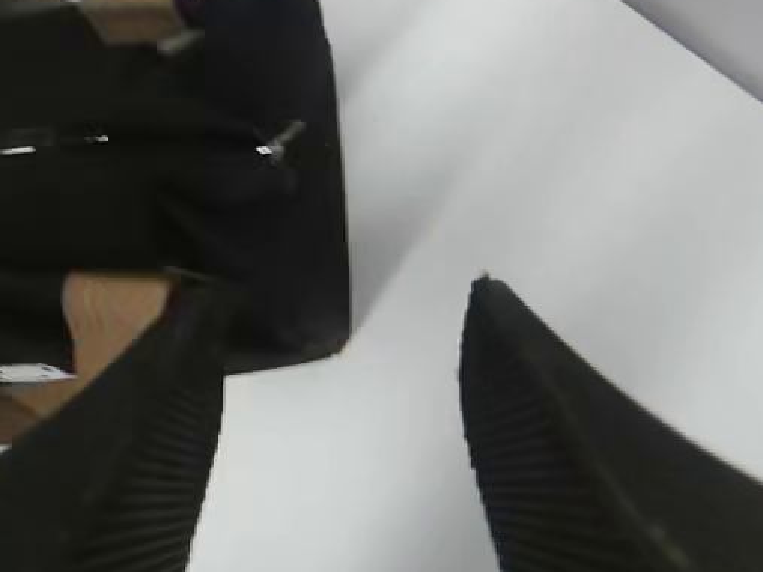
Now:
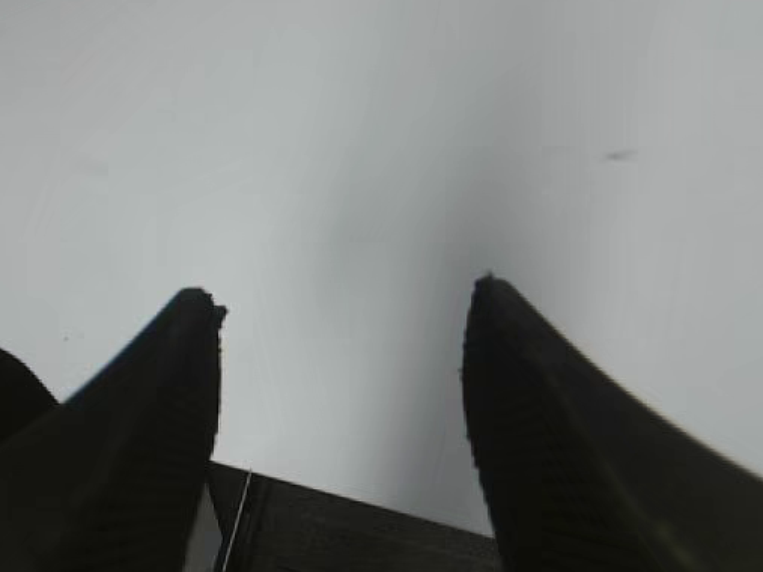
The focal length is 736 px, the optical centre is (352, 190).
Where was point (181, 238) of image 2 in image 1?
out of view
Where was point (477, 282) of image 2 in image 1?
on the gripper
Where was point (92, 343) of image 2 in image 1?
out of view
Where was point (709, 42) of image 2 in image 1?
out of view
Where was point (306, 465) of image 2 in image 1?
out of view
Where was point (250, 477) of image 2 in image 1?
out of view
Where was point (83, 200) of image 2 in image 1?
out of view
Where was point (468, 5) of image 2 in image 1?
out of view
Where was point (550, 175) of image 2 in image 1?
out of view
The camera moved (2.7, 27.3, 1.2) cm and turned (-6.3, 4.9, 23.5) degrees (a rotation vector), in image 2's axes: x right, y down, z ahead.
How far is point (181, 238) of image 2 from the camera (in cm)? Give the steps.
In image 1: out of view, so can't triangulate
Estimated depth: about 35.1 cm
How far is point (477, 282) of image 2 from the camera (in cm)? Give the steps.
In image 1: it moves with the camera, so can't triangulate
Estimated depth: about 34.6 cm
